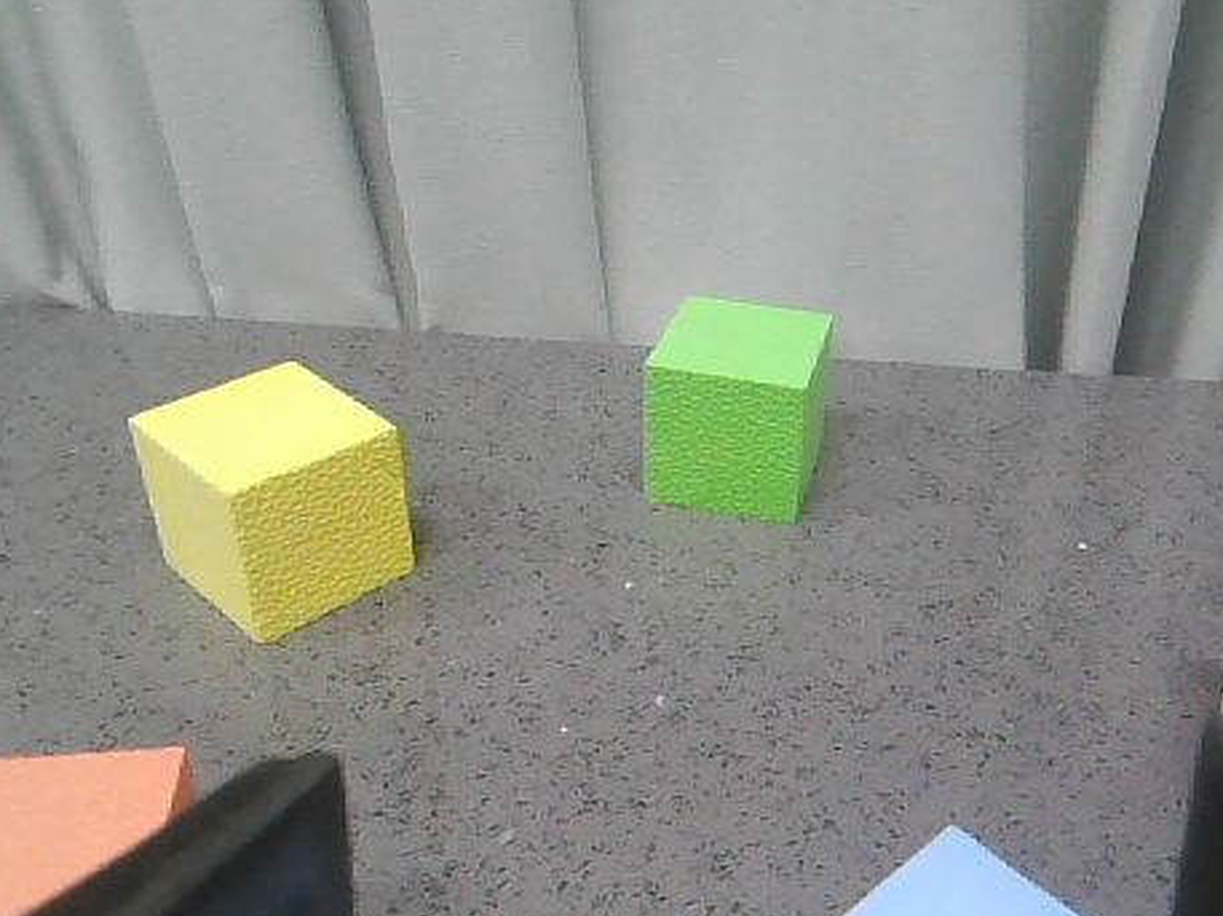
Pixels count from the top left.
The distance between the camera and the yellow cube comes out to 40.9 centimeters.
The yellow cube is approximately 8.9 centimeters in width.
